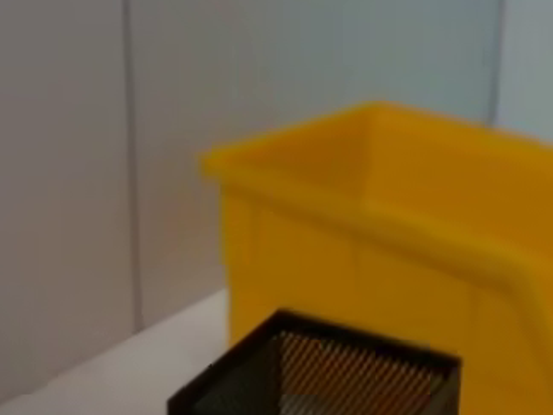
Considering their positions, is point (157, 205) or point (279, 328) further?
point (157, 205)

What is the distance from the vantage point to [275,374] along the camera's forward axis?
1.250ft

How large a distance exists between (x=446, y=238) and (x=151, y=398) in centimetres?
19.2

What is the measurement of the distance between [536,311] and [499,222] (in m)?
0.15

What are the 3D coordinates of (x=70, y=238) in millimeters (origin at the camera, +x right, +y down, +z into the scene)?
(-101, 15, 525)

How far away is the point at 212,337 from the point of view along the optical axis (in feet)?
1.93

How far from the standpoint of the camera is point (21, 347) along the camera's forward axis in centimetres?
52.2

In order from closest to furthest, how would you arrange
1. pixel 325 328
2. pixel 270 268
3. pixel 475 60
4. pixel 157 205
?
pixel 325 328
pixel 270 268
pixel 157 205
pixel 475 60

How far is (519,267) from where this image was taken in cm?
39.6

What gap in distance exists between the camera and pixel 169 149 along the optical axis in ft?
1.84

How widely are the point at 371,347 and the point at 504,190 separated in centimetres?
20.5

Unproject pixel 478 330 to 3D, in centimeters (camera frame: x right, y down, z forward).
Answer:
(8.3, 5.0, 42.3)

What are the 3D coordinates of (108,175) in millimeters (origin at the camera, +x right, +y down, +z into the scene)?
(-84, -17, 533)

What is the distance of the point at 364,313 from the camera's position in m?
0.47

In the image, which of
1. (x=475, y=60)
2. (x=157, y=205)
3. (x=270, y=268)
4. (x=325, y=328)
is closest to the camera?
(x=325, y=328)

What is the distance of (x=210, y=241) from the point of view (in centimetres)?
61.0

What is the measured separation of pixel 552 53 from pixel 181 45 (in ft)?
1.23

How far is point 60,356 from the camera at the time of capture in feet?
1.78

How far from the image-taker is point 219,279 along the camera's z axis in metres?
0.62

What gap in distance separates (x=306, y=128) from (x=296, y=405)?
7.63 inches

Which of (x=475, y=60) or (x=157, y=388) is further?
(x=475, y=60)

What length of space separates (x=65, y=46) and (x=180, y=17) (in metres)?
0.07
